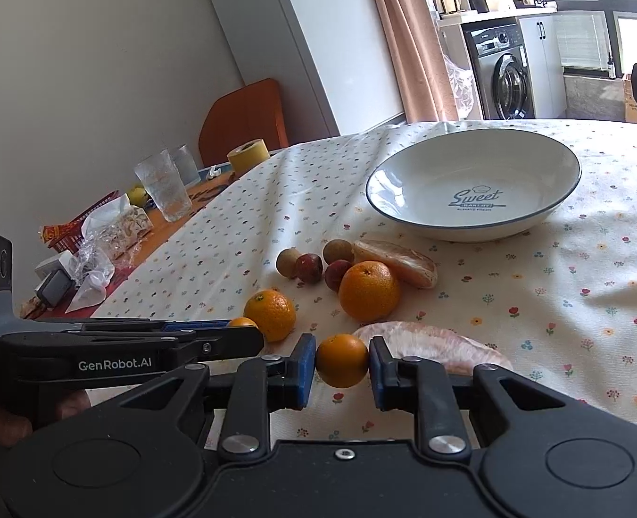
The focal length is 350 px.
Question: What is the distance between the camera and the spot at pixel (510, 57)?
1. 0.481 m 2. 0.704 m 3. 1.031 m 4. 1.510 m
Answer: 4. 1.510 m

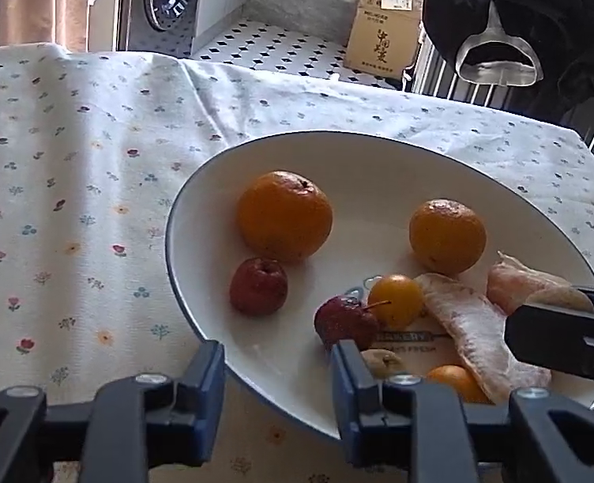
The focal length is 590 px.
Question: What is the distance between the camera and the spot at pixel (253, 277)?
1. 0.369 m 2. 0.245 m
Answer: 2. 0.245 m

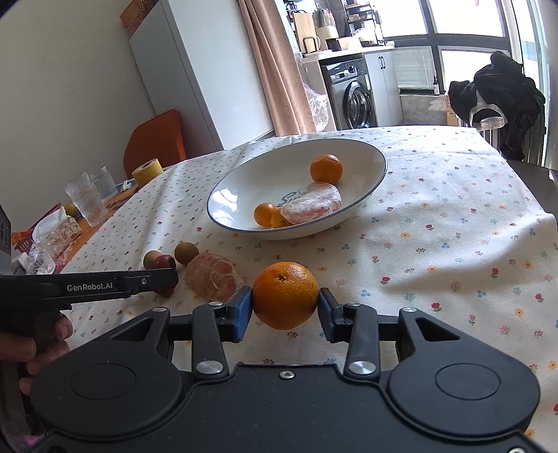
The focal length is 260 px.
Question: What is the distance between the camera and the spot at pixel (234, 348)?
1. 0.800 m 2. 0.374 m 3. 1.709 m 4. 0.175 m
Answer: 4. 0.175 m

